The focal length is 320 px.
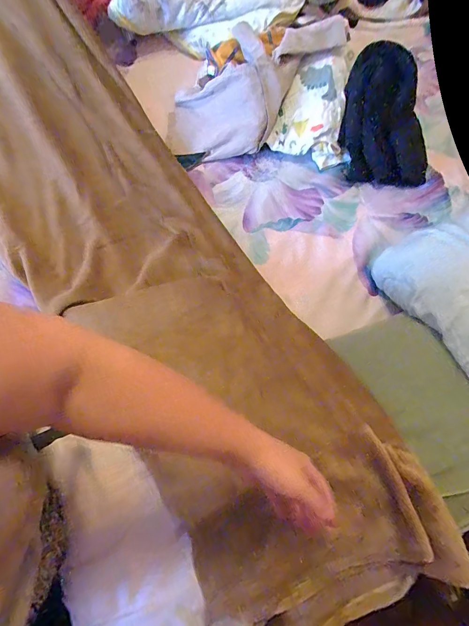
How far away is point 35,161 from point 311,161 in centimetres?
73.8

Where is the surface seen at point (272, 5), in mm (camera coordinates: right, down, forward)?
(101, -820, 854)

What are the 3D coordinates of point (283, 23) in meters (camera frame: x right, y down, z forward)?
(0.133, -0.794, 0.880)

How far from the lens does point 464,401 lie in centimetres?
50.1

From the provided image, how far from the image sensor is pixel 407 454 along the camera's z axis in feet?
1.35

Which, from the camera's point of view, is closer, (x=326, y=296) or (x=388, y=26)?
(x=326, y=296)

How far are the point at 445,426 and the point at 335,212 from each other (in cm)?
47.8

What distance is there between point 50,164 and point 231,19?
2.051 feet

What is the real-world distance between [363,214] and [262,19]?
2.029ft

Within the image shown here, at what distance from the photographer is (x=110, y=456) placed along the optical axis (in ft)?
1.78

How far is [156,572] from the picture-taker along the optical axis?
19.33 inches

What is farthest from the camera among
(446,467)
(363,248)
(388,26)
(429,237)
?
(388,26)

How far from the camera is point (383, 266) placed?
0.64 metres

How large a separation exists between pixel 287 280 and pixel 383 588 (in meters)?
0.51

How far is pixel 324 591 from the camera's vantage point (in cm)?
40.5

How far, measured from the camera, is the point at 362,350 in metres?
0.57

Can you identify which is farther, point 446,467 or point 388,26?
point 388,26

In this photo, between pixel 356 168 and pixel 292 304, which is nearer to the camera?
pixel 292 304

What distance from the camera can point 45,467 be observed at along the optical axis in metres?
0.51

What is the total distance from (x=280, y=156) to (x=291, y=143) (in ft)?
0.12

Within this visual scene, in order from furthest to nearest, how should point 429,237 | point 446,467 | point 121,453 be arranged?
1. point 429,237
2. point 121,453
3. point 446,467

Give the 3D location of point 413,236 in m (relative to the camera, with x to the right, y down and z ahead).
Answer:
(0.353, -0.150, 0.630)

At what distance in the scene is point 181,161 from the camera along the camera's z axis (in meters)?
0.76
